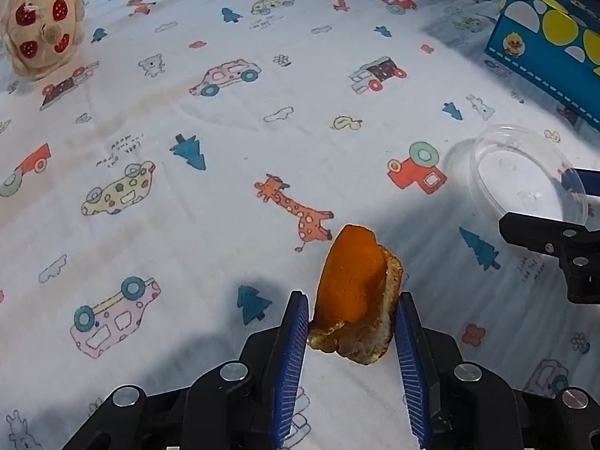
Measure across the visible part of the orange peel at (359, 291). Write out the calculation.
Actual size ≈ 4.6 cm
Endpoints: (346, 358), (371, 231)
Apparent size = sqrt((371 - 346)^2 + (358 - 231)^2) = 129 px
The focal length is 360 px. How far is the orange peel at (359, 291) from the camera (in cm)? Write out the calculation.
Depth = focal length * actual size / apparent size = 360 * 4.6 / 129 = 12.8 cm
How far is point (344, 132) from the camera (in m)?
0.229
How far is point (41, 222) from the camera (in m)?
0.151
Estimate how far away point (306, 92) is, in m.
0.242
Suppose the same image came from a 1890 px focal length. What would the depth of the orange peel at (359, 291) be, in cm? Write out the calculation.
Depth = focal length * actual size / apparent size = 1890 * 4.6 / 129 = 67.4 cm
